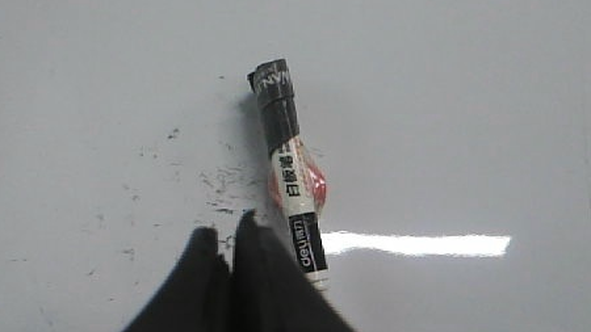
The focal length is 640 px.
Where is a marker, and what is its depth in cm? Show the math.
Pixel: (269, 83)
Edges: (267, 63), (327, 286)
Size in the image = √((327 - 267)² + (286 - 63)²) = 231 px
True size ≈ 11.4 cm
Distance = focal length × true size / size in the image = 640 × 11.4 / 231 = 31.6 cm
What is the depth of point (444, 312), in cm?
32.7
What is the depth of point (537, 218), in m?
0.338
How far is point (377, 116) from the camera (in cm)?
35.2
